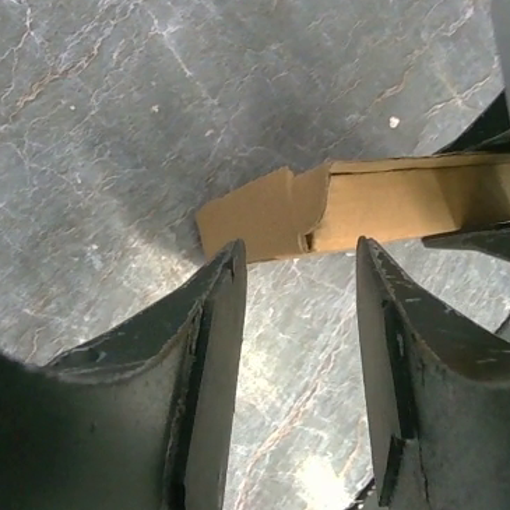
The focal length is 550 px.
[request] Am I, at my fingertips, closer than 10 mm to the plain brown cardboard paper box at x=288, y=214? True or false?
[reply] false
